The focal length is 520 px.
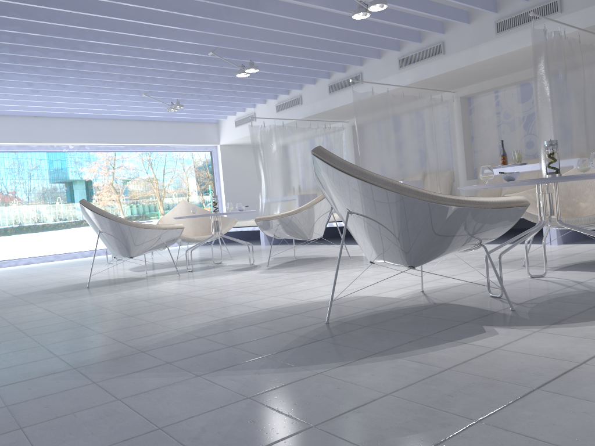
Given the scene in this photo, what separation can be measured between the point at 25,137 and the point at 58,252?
277 cm

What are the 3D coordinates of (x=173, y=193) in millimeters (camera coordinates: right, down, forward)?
(-2872, -679, 11929)

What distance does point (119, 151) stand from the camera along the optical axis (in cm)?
958

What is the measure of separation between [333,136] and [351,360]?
7563 millimetres

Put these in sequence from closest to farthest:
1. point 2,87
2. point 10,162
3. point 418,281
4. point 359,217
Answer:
point 359,217 → point 418,281 → point 2,87 → point 10,162

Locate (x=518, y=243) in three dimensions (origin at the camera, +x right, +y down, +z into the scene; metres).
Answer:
(1.03, 0.10, 2.42)

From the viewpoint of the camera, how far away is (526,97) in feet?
22.1

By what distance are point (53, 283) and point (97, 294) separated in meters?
1.40

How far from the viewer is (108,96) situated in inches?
312

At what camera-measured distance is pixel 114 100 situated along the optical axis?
8321 millimetres

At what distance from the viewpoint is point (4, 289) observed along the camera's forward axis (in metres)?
4.86

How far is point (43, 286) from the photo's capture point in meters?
4.80

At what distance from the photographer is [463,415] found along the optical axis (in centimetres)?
115

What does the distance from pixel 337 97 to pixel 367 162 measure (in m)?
1.97

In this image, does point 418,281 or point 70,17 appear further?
point 70,17

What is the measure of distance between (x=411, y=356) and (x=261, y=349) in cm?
55

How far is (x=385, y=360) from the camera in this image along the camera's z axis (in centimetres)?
160

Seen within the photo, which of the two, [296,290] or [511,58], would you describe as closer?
[296,290]

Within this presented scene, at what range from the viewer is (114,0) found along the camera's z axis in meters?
4.50

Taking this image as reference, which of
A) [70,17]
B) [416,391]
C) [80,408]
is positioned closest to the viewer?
[416,391]

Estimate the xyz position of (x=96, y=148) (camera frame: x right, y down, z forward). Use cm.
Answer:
(-363, -134, 931)

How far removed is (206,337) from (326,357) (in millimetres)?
647

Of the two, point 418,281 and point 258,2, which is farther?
point 258,2
